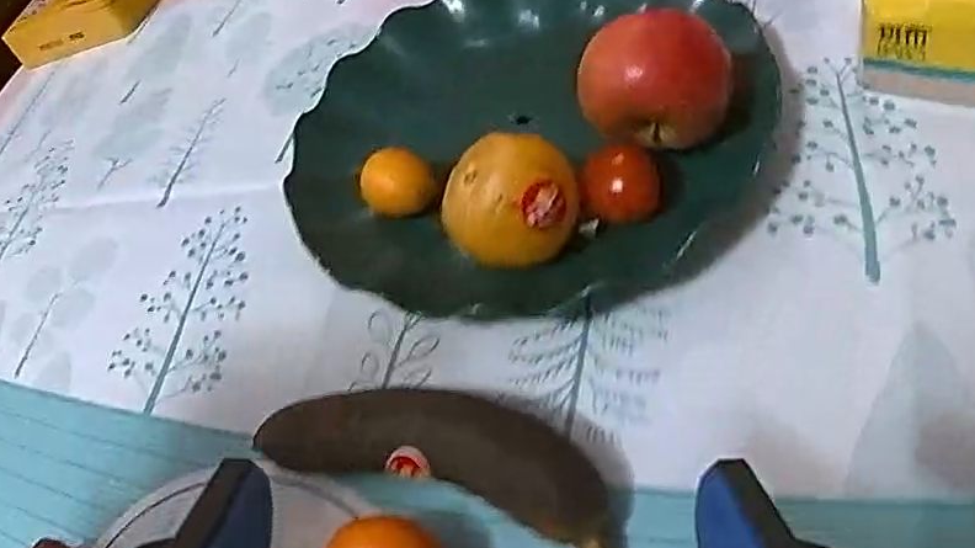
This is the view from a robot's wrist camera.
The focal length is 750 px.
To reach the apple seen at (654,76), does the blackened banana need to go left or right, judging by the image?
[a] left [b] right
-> [b] right
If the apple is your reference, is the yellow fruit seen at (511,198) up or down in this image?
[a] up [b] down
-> [b] down
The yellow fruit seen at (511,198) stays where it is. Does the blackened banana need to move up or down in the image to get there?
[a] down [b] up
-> [b] up
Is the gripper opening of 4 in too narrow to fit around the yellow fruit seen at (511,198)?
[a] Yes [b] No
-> [b] No
